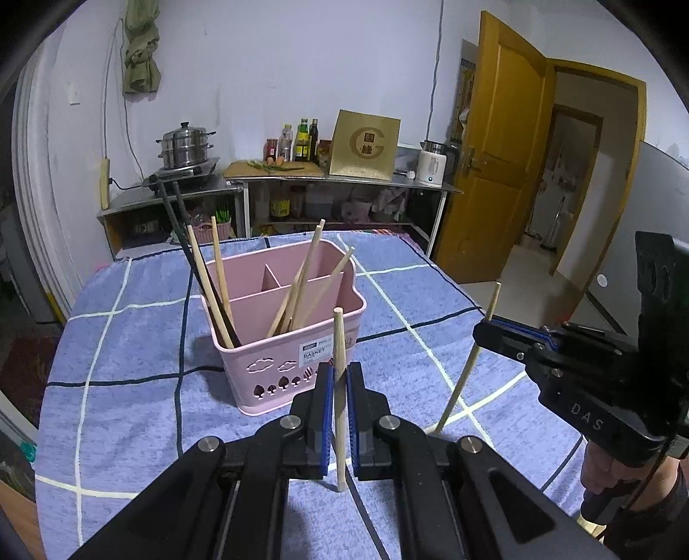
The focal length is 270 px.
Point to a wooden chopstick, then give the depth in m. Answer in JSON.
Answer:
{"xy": [339, 345], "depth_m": 0.118}

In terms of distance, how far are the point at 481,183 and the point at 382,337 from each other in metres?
1.460

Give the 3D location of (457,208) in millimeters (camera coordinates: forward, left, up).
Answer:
(1392, -685, 548)

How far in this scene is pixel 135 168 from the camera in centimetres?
103.6

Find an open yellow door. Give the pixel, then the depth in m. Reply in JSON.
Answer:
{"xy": [495, 172], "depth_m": 1.307}

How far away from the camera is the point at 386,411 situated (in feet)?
0.286

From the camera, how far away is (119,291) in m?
0.372

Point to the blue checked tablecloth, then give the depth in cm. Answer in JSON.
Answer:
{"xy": [129, 345], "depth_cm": 29.3}

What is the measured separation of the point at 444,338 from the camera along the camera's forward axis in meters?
0.379

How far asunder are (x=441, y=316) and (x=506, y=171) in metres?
1.536

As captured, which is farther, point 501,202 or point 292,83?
point 501,202

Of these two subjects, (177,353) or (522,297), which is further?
(522,297)

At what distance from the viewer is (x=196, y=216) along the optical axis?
1.040 meters

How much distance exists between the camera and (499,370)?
0.336 m

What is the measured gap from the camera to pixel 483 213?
1.485 metres

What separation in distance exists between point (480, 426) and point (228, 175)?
1.165 m

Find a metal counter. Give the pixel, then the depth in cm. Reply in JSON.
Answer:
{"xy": [344, 178], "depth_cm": 108.3}

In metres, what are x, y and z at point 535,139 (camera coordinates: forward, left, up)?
(1.186, -1.326, 1.111)

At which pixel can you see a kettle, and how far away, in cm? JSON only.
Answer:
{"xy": [433, 164], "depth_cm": 113.3}

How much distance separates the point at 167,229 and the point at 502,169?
1.960 metres

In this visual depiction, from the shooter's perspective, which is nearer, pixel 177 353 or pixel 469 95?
pixel 177 353

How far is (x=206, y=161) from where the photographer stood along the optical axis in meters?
1.012

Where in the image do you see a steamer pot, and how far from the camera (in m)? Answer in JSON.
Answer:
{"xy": [185, 147], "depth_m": 0.897}
